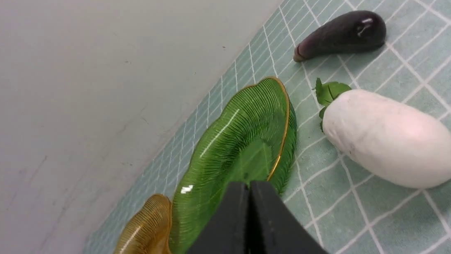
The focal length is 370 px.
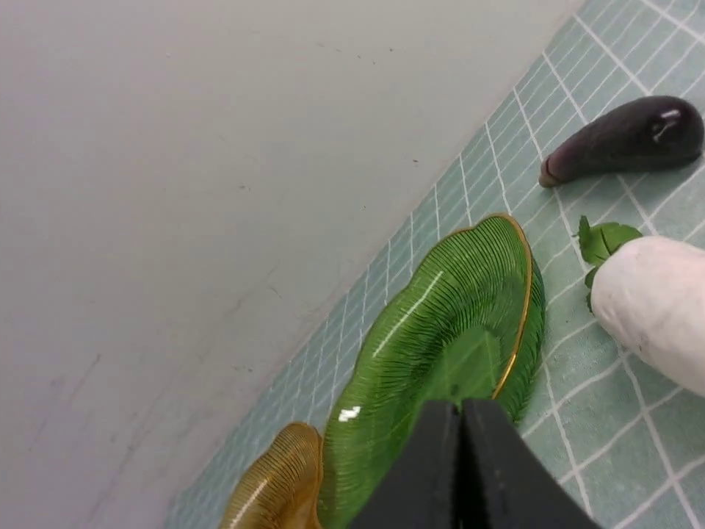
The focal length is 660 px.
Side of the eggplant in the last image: right.
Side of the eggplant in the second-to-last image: right.
